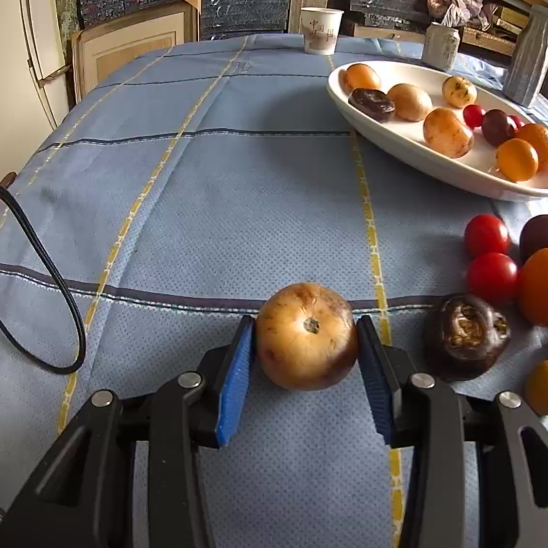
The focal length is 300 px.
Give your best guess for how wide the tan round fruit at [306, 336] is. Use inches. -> 1.5
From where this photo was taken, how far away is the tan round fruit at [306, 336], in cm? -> 10.3
